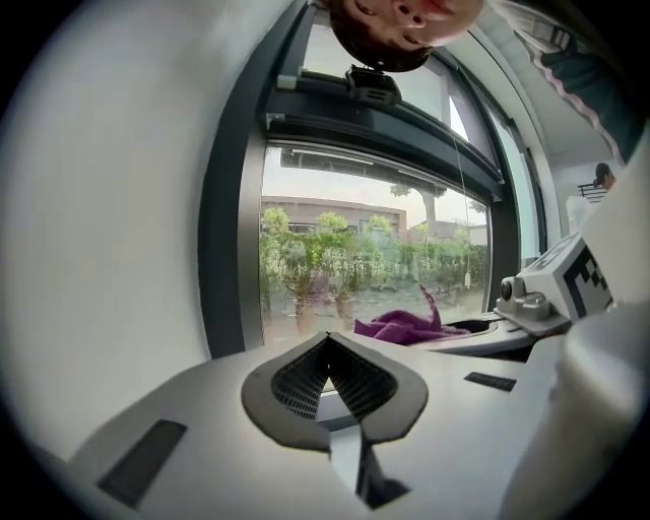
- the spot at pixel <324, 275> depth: 31.5 cm
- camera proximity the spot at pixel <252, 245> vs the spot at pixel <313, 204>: The spot at pixel <252, 245>
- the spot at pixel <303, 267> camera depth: 30.4 cm
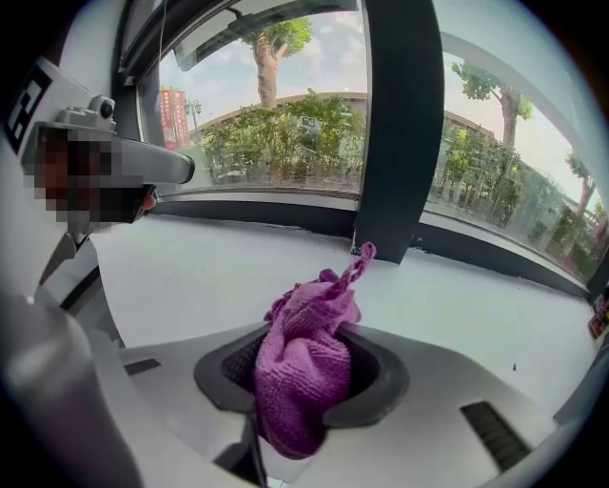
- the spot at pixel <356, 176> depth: 25.8 cm
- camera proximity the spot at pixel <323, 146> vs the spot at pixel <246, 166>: The spot at pixel <323, 146>
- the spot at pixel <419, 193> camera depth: 12.9 cm
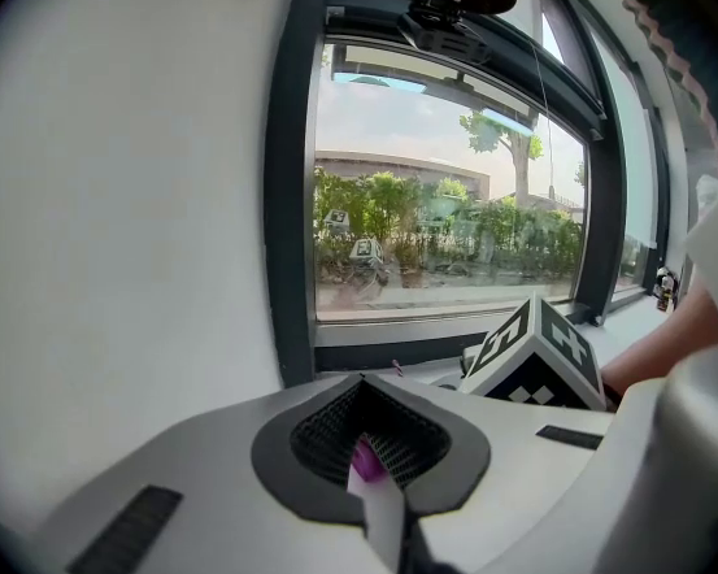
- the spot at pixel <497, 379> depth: 8.5 cm
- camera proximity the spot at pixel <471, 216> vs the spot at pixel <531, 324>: The spot at pixel <531, 324>
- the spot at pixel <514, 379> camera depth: 8.0 cm
